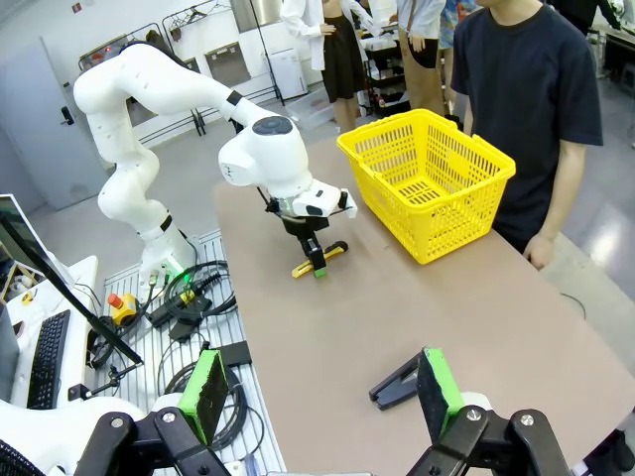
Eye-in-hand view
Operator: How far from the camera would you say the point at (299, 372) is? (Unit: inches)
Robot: Close to 24.6 in.
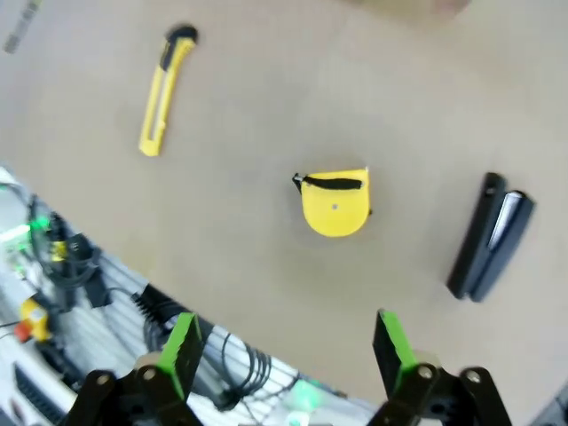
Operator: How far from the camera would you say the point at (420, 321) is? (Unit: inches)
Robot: Close to 12.0 in.
